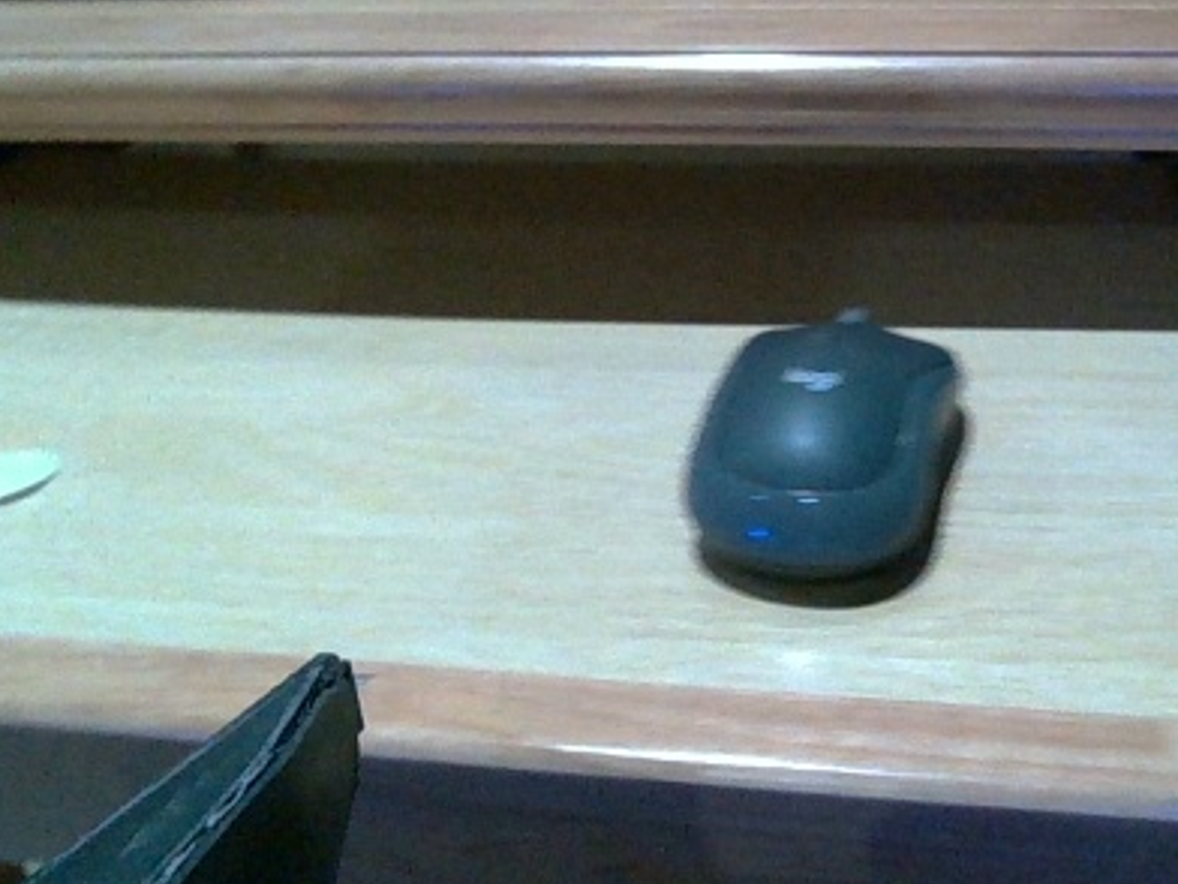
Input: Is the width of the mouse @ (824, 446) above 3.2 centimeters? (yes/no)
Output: Yes
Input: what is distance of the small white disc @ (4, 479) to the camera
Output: 32.0 centimeters
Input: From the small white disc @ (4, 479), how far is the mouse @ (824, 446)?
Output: 22.5 centimeters
